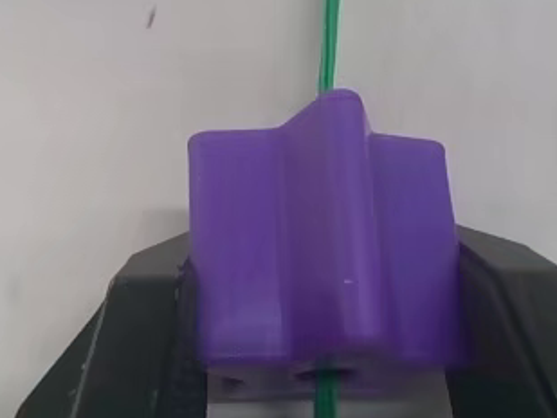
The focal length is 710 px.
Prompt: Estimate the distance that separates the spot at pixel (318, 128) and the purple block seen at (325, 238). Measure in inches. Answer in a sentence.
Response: That's roughly 0.6 in.

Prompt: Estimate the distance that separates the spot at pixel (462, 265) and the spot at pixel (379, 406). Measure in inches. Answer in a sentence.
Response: That's roughly 0.9 in.

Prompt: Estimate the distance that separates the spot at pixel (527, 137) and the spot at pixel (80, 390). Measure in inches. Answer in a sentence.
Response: That's roughly 3.3 in.

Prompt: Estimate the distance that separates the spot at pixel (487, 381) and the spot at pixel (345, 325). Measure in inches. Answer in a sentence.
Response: That's roughly 0.6 in.

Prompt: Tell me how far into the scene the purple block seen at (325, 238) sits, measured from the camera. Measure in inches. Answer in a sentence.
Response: The camera is 3.1 in from the purple block seen at (325, 238).

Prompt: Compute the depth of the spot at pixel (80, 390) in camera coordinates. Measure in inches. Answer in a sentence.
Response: I'd say 2.5 in.

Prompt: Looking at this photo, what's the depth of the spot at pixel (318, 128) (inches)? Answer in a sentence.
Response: That's 3.3 in.

